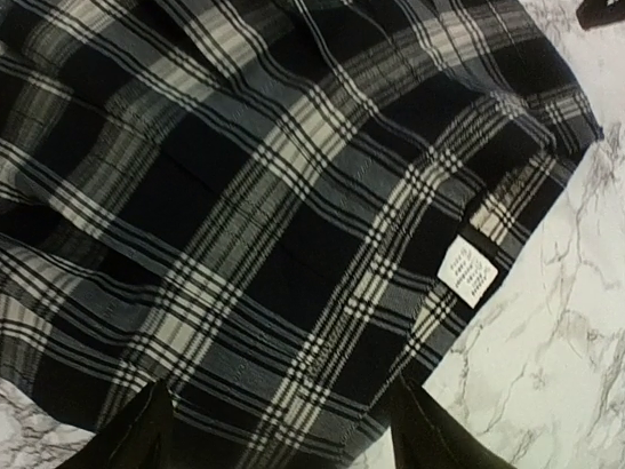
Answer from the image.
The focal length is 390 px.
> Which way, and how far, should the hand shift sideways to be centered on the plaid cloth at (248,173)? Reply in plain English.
The sideways correction needed to align the end effector with the plaid cloth at (248,173) is 0.7 in left.
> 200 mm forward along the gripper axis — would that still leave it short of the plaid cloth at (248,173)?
no
